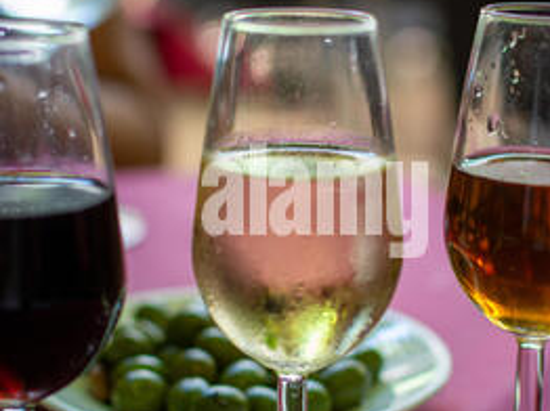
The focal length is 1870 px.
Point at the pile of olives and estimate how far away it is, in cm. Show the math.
Location: (210, 376)
Edges: (97, 361), (366, 393)
Size in the image = √((366 − 97)² + (393 − 361)²) = 271 px
Physical size ≈ 8.4 cm
Depth = focal length × physical size / size in the image = 1870 × 8.4 / 271 = 58.0 cm
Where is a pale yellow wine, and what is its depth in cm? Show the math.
Location: (297, 250)
Edges: (290, 145), (301, 372)
Size in the image = √((301 − 290)² + (372 − 145)²) = 227 px
Physical size ≈ 6.2 cm
Depth = focal length × physical size / size in the image = 1870 × 6.2 / 227 = 51.1 cm
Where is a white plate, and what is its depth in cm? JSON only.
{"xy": [381, 403], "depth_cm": 58.9}
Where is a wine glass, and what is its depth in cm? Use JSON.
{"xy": [294, 256], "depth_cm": 50.4}
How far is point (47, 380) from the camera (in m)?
0.493
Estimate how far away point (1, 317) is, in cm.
48.1
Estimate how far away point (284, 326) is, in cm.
50.8
